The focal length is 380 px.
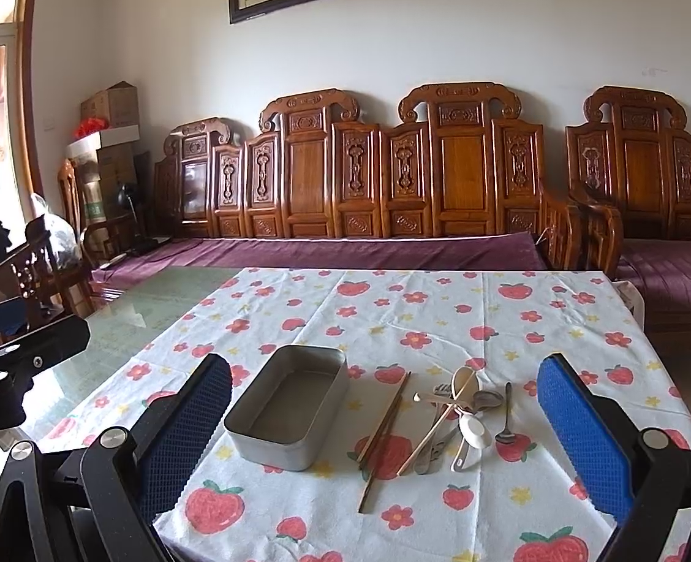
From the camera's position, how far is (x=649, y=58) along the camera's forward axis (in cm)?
100.7

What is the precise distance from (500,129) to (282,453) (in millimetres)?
1430

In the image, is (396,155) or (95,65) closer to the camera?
(396,155)

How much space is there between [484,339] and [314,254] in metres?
0.960

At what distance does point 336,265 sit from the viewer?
4.412ft

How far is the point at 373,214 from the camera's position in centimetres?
161.3

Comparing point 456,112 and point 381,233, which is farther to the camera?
point 381,233

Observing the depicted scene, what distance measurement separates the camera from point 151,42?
5.817 ft

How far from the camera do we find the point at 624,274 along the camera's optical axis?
35.60 inches

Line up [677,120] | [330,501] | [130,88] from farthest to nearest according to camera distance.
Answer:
[130,88], [677,120], [330,501]

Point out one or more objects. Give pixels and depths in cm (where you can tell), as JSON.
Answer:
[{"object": "glass-topped table", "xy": [142, 325]}, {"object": "white ceramic spoon", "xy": [473, 439], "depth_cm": 40.8}, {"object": "empty metal tin", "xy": [289, 405], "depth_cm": 55.6}, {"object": "strawberry tablecloth", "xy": [448, 546], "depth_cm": 30.8}, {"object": "armchair", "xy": [675, 233], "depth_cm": 113.3}]

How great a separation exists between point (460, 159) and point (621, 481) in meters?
1.540

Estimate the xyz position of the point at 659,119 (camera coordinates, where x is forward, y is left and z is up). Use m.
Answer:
(1.067, -1.312, 0.667)

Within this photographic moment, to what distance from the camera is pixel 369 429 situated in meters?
0.493

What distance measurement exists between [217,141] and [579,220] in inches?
68.27

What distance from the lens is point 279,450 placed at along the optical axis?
1.373 ft

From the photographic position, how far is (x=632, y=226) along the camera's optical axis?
1.215 m

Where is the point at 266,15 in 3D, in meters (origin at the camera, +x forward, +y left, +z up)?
(1.521, 0.432, 1.307)
